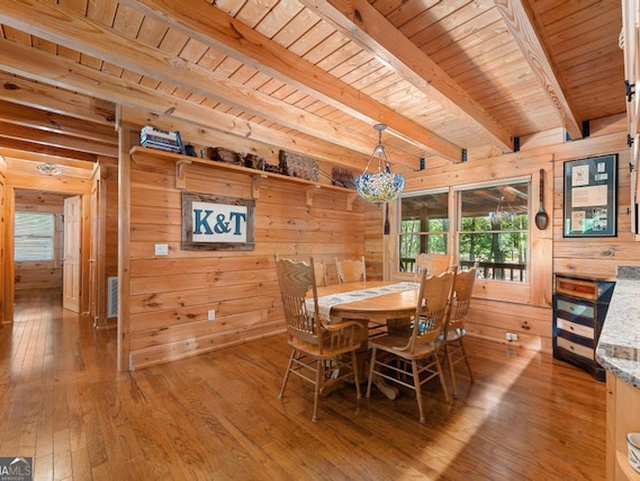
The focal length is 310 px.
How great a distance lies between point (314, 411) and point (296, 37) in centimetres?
246

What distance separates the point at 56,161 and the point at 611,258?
7.15m

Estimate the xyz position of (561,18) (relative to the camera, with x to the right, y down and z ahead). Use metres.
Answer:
(1.39, -1.27, 1.79)

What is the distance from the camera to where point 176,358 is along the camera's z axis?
10.6ft

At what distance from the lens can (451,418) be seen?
2.14 metres

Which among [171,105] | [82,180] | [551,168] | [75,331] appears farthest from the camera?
[82,180]

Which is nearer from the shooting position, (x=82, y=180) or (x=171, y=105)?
(x=171, y=105)

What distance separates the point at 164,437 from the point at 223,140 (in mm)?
2906

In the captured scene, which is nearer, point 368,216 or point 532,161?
point 532,161

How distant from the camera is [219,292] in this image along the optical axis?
3592 millimetres

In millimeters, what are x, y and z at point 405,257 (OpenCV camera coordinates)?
(1356, 269, 4946)

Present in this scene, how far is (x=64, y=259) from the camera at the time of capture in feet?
18.8

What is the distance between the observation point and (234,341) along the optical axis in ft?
12.2

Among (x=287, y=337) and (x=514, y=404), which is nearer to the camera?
(x=514, y=404)

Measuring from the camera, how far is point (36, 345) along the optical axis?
3.62 meters

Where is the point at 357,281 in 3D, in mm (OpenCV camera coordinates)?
(453, 493, 3792)

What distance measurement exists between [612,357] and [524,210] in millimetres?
3431

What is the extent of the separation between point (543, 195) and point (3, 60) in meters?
4.85

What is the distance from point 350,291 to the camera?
9.76 feet

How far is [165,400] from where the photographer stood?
2.40 metres

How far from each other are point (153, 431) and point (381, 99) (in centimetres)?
306

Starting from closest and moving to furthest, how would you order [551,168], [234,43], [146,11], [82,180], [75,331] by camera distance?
[146,11]
[234,43]
[551,168]
[75,331]
[82,180]

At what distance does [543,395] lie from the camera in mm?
2454
